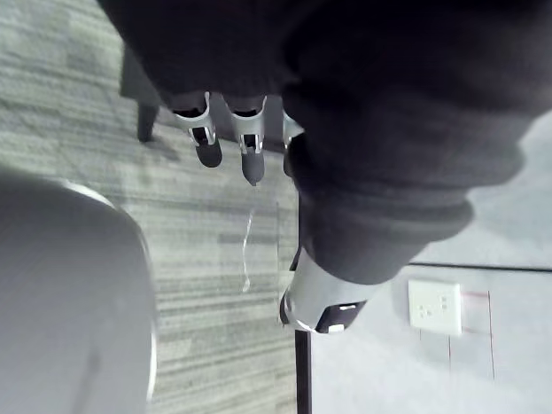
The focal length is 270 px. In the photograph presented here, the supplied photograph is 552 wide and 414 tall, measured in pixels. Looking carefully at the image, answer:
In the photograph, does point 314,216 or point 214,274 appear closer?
point 314,216

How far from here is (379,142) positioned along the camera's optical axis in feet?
0.206

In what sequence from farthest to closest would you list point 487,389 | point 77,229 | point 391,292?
1. point 391,292
2. point 487,389
3. point 77,229

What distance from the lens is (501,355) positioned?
1.292 ft

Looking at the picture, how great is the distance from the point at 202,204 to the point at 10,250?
0.496 m

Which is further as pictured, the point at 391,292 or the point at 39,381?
the point at 391,292

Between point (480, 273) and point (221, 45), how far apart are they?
0.507m

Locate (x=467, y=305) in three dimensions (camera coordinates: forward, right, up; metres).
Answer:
(0.434, 0.318, -0.163)

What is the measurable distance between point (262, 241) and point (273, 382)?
1.188ft

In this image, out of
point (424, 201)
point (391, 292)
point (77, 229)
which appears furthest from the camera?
point (391, 292)

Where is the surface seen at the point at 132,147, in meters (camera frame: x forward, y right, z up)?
(0.536, -0.283, 0.116)

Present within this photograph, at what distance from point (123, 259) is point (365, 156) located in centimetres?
15.1

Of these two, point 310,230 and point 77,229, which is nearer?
point 310,230

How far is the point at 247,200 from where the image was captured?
0.674 metres

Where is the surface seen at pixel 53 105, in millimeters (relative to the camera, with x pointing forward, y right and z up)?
(473, -384, 176)

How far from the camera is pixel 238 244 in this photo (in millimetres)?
651

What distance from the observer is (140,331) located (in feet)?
0.499

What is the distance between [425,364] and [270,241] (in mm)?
417

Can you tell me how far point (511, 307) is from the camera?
0.387 meters

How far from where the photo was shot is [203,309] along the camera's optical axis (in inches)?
23.24

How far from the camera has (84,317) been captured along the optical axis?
5.13 inches

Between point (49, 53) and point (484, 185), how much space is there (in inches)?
25.89

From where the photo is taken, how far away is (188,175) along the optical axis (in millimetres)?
594
